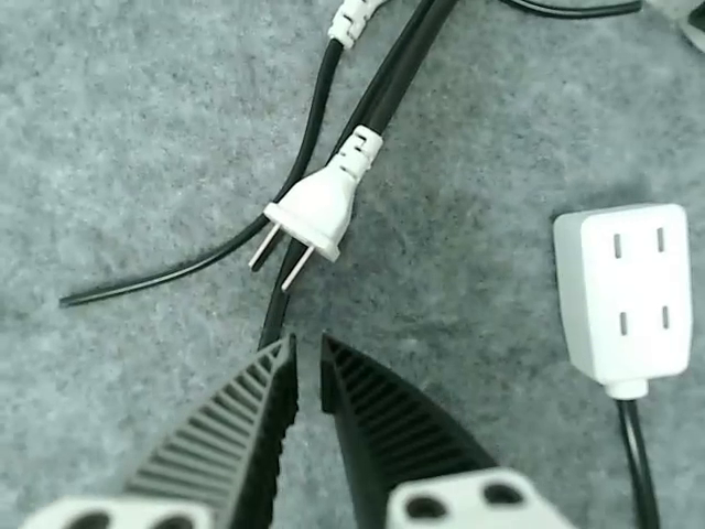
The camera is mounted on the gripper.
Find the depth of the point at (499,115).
14cm
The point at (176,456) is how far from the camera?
8cm
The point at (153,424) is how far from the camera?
13cm
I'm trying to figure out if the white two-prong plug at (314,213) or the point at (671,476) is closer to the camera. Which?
The white two-prong plug at (314,213)
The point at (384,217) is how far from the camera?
14cm
